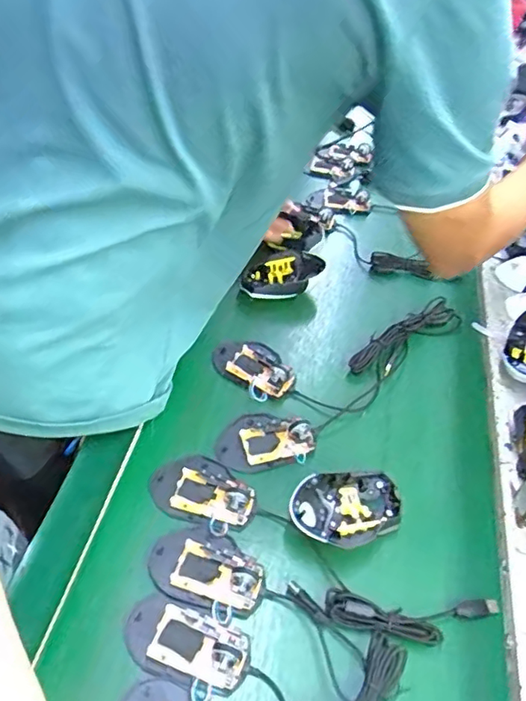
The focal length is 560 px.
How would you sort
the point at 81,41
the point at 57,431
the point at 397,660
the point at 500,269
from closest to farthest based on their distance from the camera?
the point at 81,41 < the point at 397,660 < the point at 57,431 < the point at 500,269

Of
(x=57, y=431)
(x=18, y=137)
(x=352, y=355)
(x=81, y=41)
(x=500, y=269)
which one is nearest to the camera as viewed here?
(x=81, y=41)

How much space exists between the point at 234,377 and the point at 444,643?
1.165 ft

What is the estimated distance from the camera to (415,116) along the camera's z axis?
41.4 centimetres

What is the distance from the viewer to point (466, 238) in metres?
0.543

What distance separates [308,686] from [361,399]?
0.314 meters

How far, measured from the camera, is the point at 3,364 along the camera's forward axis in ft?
1.589

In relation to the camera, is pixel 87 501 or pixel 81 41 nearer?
pixel 81 41

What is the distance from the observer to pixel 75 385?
527mm

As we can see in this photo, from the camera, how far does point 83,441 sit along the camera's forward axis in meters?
0.600

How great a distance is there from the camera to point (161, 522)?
553mm

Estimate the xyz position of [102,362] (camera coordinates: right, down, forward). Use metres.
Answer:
(-0.154, 0.012, 0.534)

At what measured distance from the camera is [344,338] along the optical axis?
29.04 inches

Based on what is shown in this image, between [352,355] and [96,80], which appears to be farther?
[352,355]

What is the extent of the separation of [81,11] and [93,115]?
0.062 metres

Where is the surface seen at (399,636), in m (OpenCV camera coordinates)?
(0.121, 0.253, 0.491)

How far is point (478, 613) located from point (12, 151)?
0.558 meters

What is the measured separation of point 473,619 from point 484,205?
37.9 cm

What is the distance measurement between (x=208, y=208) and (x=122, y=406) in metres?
0.244

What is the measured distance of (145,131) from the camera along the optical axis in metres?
0.387

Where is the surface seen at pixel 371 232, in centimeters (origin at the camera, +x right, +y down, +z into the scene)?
(17.6, -19.1, 89.6)

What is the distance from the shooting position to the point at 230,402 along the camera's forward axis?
664mm

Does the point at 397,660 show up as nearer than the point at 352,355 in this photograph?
Yes
